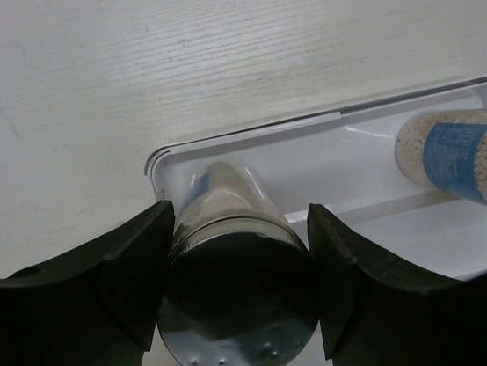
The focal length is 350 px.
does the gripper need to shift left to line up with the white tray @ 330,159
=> No.
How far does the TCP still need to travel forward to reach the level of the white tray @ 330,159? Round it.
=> Approx. 10 cm.
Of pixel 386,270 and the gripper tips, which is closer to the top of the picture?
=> The gripper tips.
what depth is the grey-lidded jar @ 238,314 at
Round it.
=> Roughly 11 cm.
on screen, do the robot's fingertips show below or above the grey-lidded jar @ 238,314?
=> Above.
